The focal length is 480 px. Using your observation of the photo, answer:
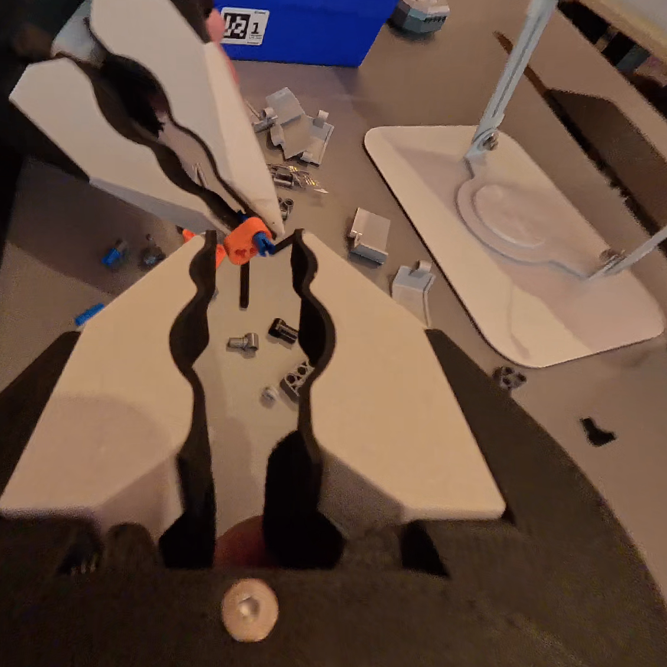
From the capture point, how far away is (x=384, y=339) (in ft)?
0.313

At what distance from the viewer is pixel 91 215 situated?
25.3 cm

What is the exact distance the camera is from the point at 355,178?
0.357m

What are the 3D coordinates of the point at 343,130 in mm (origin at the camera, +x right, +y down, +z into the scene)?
(7, -171, 384)

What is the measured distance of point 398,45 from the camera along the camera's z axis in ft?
1.634

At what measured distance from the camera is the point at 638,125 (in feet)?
1.919

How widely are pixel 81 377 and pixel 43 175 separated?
0.243m

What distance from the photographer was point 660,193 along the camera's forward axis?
1.665 feet

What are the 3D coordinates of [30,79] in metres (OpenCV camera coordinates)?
(-0.102, -0.086, 0.138)

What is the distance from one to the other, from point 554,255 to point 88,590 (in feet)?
1.271

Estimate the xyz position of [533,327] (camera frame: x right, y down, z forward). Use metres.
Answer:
(0.126, -0.008, 0.338)

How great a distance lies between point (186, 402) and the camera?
0.077m

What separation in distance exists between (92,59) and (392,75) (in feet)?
1.225

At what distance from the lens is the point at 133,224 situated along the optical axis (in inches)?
10.30

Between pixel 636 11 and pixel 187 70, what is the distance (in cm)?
23.0

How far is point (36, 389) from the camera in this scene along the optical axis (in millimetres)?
74
